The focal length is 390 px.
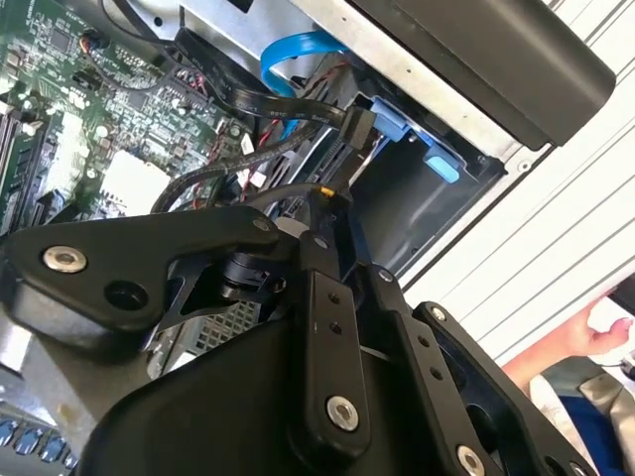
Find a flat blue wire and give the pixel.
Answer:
[299,48]

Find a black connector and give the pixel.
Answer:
(357, 121)

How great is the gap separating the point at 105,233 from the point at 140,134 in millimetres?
257

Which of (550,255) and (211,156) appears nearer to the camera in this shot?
(211,156)

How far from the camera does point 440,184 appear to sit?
20.9 centimetres

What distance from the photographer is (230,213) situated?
0.110 meters

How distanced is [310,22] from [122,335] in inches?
6.97

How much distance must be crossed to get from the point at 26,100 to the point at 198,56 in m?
0.232

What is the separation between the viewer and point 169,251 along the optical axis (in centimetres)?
8.4

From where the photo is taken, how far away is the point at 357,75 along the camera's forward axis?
17.6 centimetres

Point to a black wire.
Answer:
(289, 111)

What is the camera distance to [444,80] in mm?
141

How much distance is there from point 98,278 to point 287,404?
0.040 m

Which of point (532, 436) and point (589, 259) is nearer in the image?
point (532, 436)

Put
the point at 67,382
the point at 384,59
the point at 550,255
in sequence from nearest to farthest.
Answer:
1. the point at 67,382
2. the point at 384,59
3. the point at 550,255

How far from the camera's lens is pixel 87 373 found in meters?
0.064

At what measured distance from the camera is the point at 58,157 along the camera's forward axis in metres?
0.316

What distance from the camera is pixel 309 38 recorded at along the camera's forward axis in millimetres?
142

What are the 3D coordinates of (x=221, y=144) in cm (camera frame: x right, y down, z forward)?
(-7.4, -7.2, 30.8)

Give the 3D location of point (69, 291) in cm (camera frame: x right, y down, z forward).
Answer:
(-4.0, 0.9, 6.4)
